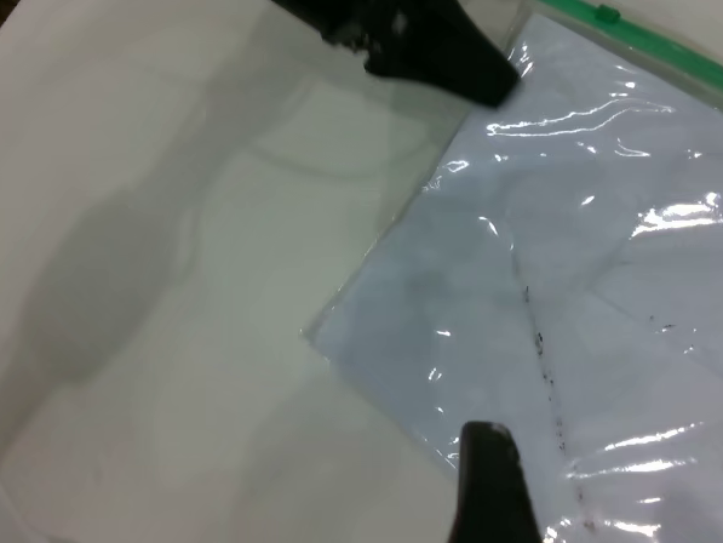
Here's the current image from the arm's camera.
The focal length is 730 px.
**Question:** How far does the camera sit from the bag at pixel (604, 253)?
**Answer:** It's 0.356 m away.

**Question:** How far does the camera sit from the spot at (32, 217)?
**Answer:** It's 0.568 m away.

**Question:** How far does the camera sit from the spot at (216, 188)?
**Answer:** It's 0.489 m away.

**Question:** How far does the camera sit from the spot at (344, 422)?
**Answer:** It's 0.395 m away.

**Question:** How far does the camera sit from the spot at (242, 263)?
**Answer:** It's 0.460 m away.

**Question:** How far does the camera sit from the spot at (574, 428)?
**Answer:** It's 0.339 m away.

